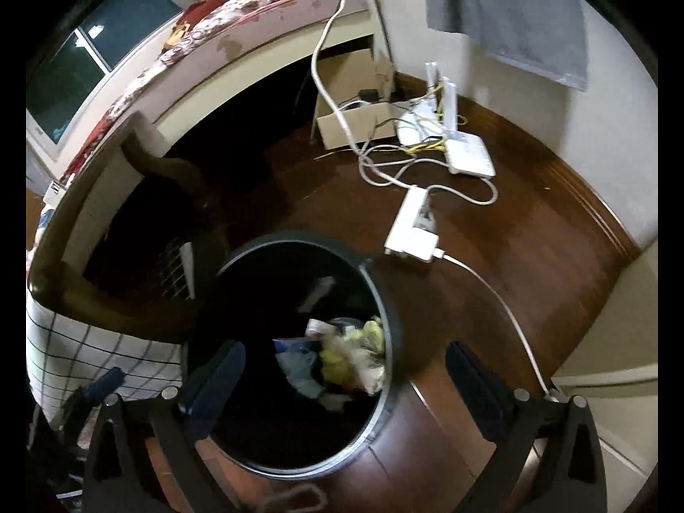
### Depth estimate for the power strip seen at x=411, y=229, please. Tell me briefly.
Maybe 40.5 cm.

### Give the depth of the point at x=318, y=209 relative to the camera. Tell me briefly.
56.6 cm, roughly.

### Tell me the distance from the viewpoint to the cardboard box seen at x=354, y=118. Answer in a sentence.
That's 54.1 cm.

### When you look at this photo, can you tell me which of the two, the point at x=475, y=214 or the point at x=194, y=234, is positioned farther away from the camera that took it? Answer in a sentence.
The point at x=194, y=234, it's more distant.

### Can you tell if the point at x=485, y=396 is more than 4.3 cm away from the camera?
Yes

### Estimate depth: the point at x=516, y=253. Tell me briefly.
Maybe 38.9 cm.

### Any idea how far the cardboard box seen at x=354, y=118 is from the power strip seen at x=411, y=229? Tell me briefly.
36.3 cm

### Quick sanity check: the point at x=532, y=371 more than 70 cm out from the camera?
No

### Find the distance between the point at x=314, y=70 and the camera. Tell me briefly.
Somewhere near 27.5 cm.

